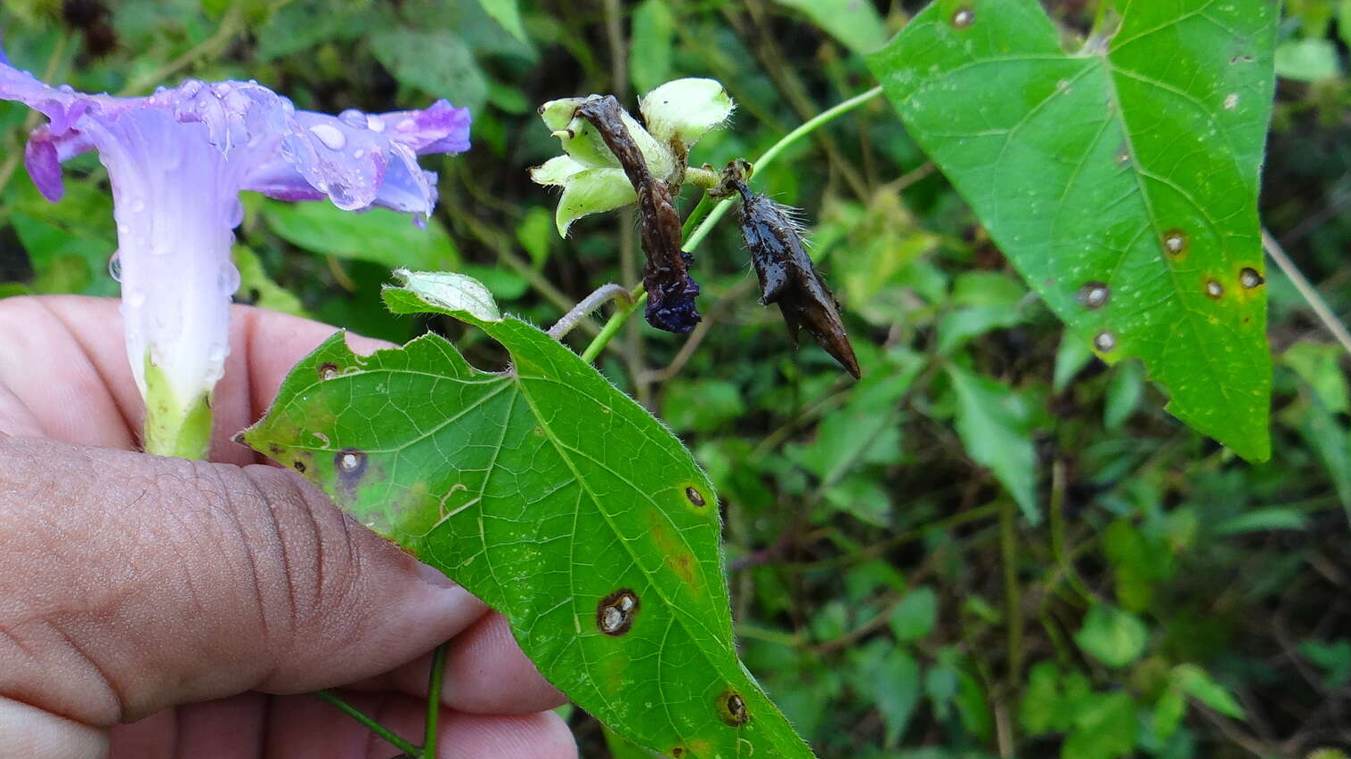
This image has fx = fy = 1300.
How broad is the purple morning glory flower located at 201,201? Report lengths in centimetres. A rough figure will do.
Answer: The true width of the purple morning glory flower located at 201,201 is 5 cm.
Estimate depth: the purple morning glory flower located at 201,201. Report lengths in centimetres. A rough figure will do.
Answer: The purple morning glory flower located at 201,201 sits 15 cm from the camera.
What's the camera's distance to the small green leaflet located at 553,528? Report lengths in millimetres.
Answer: From the lens, the small green leaflet located at 553,528 is about 128 mm away.
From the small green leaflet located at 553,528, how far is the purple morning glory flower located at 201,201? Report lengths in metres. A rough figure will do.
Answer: Between the small green leaflet located at 553,528 and the purple morning glory flower located at 201,201, the distance is 0.06 m.
